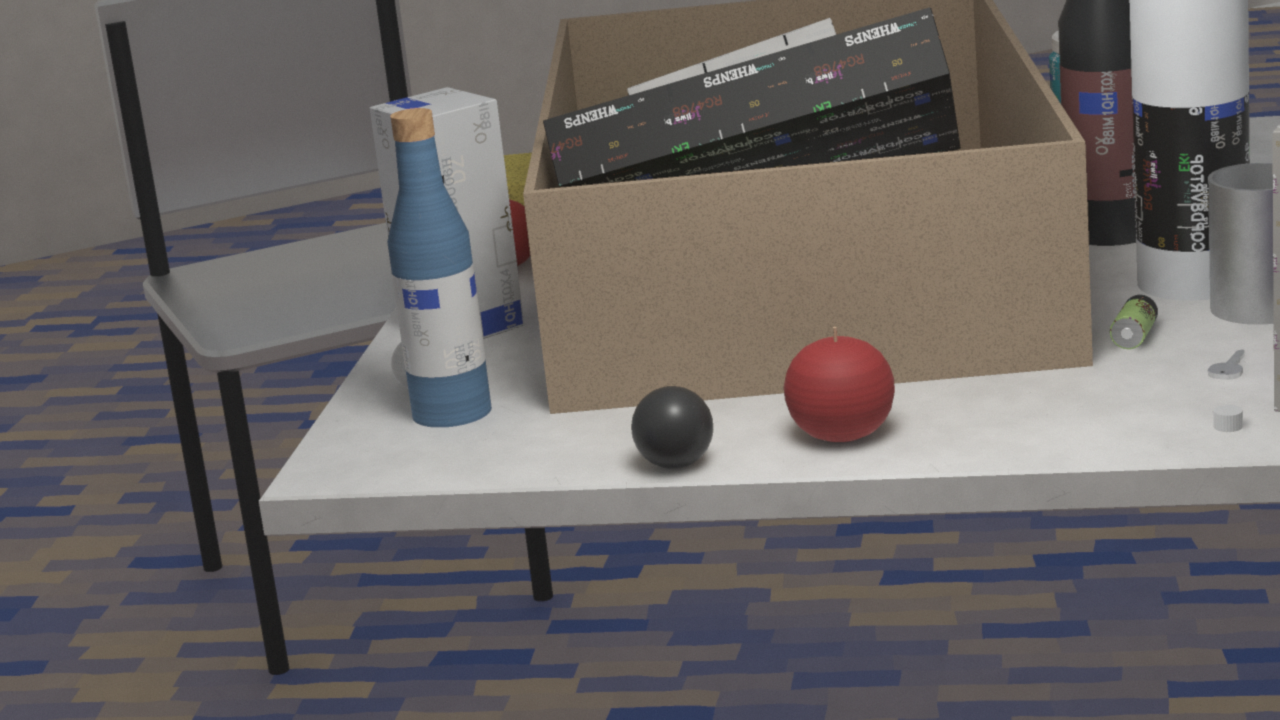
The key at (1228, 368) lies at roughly 166 cm from the camera.
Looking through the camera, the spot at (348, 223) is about 508 cm away.
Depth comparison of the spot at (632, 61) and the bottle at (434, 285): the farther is the spot at (632, 61).
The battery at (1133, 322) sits 171 cm from the camera.
